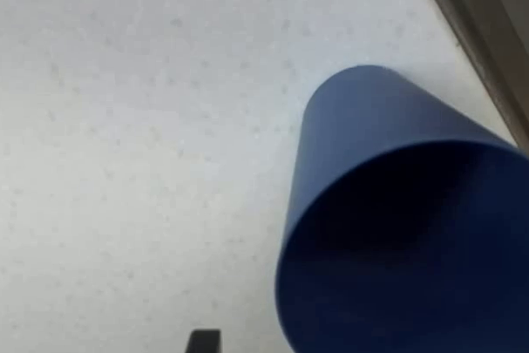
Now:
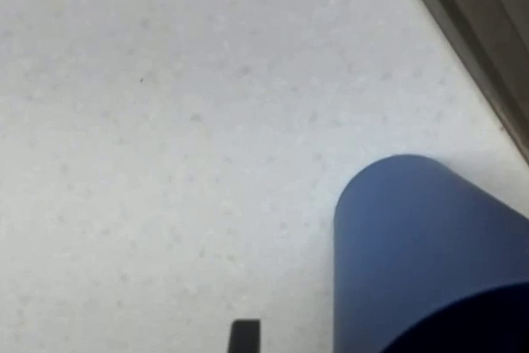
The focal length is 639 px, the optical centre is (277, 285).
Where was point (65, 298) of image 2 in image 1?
[55, 191]
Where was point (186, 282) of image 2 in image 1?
[166, 180]
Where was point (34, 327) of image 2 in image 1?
[25, 218]
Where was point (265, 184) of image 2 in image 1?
[240, 88]
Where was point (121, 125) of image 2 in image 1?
[107, 26]
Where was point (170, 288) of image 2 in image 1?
[151, 185]
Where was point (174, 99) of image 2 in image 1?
[157, 3]
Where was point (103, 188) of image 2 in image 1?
[90, 87]
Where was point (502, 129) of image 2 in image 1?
[458, 44]
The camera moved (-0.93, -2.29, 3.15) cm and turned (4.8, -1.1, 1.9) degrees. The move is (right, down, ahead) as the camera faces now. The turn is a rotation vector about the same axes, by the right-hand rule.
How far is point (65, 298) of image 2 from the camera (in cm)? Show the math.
In image 1: (55, 191)
Lens distortion: small
Corrected for the turn = (55, 191) rotated by (-4.8, 1.1, -1.9) degrees = (68, 253)
Shift in y = 253 - 298 = -45 px
Pixels from centre = 253 - 285 = -32 px
Depth = (focal length · move down - pixels from centre · move ahead) / shift = (639 · (-2.29) - (-32) · 3.15) / (-45) = (-1463.31 - (-100.8)) / (-45) = -1362.51 / (-45) = 30.3 cm
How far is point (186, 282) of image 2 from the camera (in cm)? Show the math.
In image 1: (166, 180)
Lens distortion: small
Corrected for the turn = (166, 180) rotated by (-4.8, 1.1, -1.9) degrees = (177, 238)
Shift in y = 238 - 282 = -44 px
Pixels from centre = 238 - 285 = -47 px
Depth = (focal length · move down - pixels from centre · move ahead) / shift = (639 · (-2.29) - (-47) · 3.15) / (-44) = (-1463.31 - (-148.05)) / (-44) = -1315.26 / (-44) = 29.9 cm
